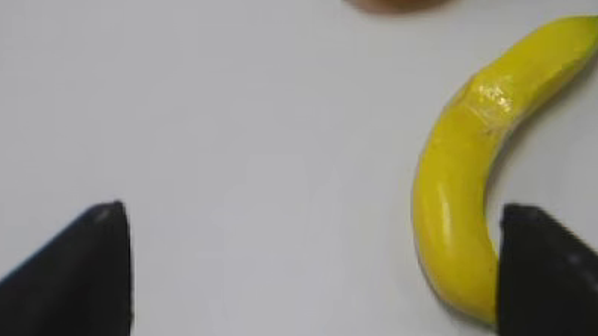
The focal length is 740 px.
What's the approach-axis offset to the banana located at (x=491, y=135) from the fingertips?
21.0 cm
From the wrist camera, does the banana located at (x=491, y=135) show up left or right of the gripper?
right
